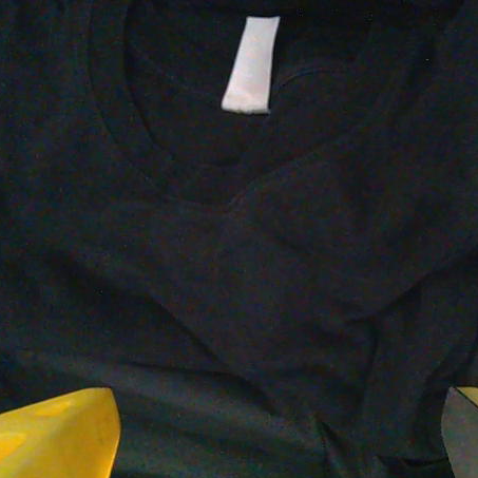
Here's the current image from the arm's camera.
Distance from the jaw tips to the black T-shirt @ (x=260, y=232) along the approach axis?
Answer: 97 millimeters
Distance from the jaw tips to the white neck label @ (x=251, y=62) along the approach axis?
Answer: 168 millimeters
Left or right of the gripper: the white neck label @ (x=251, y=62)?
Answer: Left
